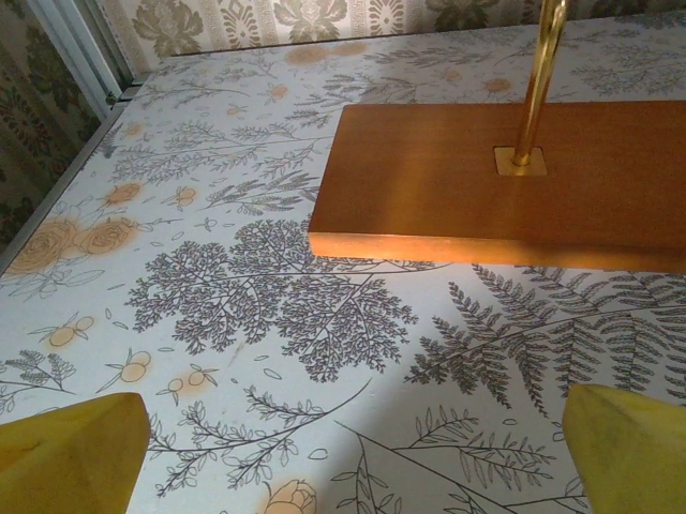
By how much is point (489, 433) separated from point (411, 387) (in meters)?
0.03

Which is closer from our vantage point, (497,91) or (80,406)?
(80,406)

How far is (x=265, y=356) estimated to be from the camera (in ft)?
0.60

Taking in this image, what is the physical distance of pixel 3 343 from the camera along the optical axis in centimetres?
20.2

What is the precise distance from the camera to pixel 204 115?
0.33m

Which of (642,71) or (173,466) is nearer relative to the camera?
(173,466)

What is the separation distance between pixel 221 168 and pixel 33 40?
0.24m

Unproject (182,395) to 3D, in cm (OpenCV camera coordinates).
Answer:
(-6.9, 5.8, 17.5)

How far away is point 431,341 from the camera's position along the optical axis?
0.18 meters

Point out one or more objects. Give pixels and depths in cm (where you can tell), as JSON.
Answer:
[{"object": "gold wire stand", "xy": [539, 75]}, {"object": "wooden board", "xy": [504, 182], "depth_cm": 21.6}]

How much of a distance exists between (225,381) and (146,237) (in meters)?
0.11

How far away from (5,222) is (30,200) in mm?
31

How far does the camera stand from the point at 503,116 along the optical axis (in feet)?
0.83

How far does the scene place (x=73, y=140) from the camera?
0.40m

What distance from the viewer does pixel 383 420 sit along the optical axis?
16.0 centimetres

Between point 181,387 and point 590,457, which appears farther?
point 181,387

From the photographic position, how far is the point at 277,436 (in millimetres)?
160

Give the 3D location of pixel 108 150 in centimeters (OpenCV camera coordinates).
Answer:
(-17.8, -8.0, 31.0)
